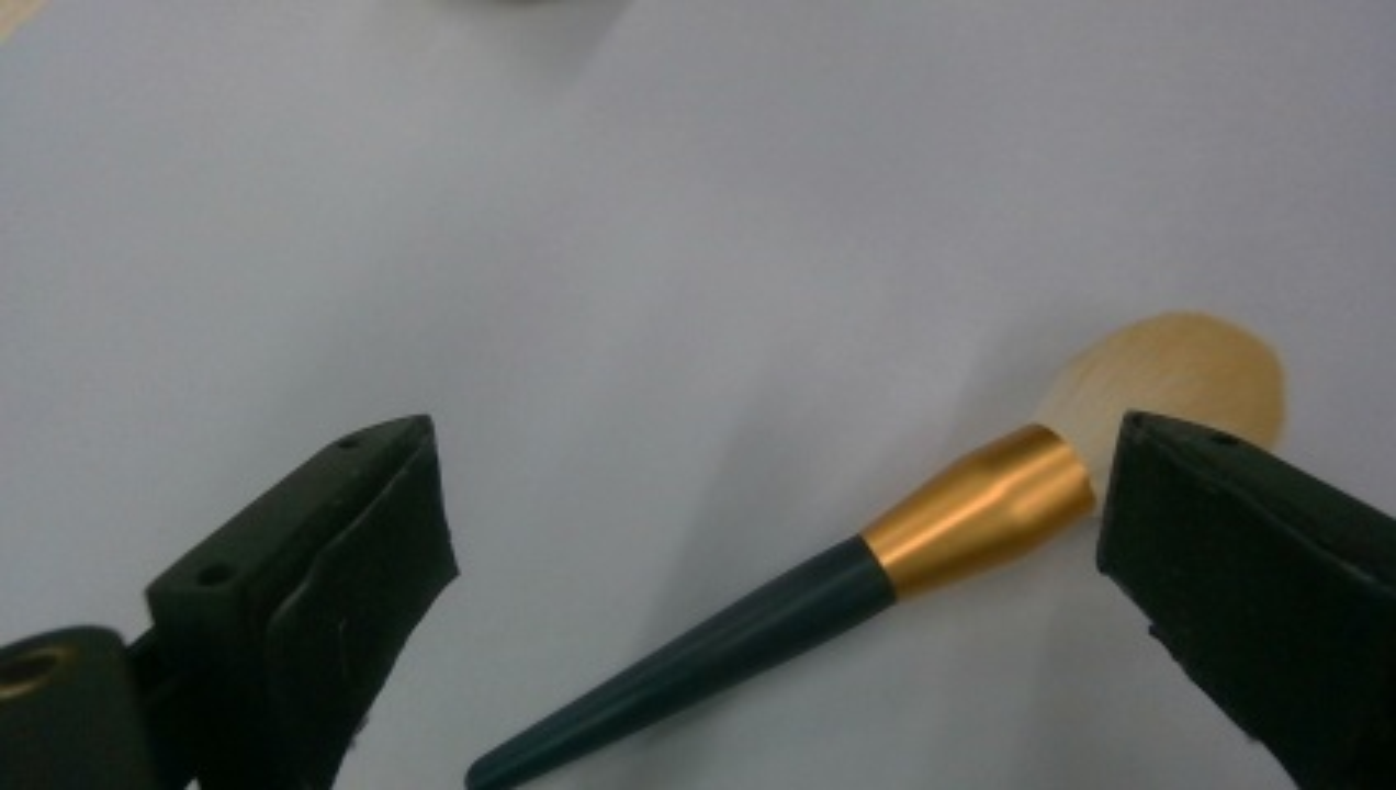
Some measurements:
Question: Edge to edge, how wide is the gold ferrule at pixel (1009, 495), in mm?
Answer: 21 millimeters.

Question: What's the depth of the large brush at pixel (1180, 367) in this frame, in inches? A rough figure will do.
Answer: 6 inches.

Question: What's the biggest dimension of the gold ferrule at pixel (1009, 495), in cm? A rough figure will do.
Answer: 5 centimeters.

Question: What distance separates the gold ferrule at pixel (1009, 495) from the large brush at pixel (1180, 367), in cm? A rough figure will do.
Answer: 4 centimeters.

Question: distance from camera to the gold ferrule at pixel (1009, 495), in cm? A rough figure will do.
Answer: 15 centimeters.

